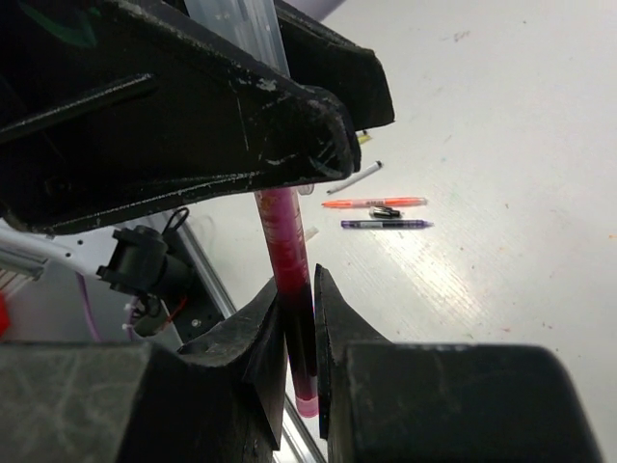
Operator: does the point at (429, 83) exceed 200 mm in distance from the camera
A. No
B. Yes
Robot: B
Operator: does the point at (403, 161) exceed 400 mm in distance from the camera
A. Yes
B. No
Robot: A
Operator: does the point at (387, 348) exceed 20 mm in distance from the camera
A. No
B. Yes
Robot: B
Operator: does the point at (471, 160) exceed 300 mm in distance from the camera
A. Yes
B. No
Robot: A
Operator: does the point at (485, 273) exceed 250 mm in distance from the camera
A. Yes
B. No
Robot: A
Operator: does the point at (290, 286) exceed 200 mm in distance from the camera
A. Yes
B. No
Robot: B
